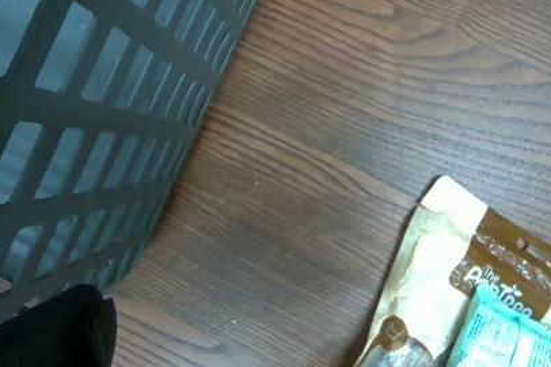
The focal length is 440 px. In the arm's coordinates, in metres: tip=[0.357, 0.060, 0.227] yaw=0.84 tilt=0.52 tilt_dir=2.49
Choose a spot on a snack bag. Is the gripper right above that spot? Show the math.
Snack bag: at (467, 250)
Spot straight below the gripper: (333, 220)
Offset right in the image ≈ 0.095 m
Offset up in the image ≈ -0.019 m
Image right, in the arm's axes = (cos(yaw), sin(yaw)) = (cos(0.84), sin(0.84)) = (0.667, 0.745)
Image up, in the arm's axes = (-sin(yaw), cos(yaw)) = (-0.745, 0.667)
Move = offset right × image right + offset up × image up = 0.095 × (0.667, 0.745) + (-0.019) × (-0.745, 0.667) = (0.078, 0.058) m
Target = tip + move = (0.357, 0.060) + (0.078, 0.058) = (0.435, 0.118) m
Distance to move = √(0.078² + 0.058²) = 0.097 m
Lined up (within 0.02 m)? 0.097 ≥ 0.02, so no
